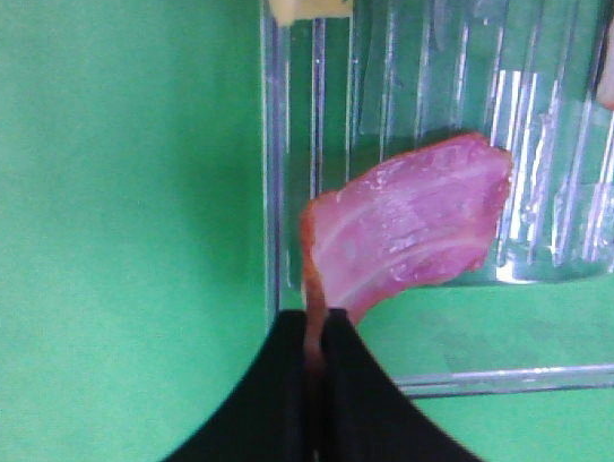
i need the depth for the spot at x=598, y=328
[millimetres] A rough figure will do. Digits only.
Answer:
213
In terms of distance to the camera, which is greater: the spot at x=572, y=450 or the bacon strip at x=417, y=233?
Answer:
spot at x=572, y=450
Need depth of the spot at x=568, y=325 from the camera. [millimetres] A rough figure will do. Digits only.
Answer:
211
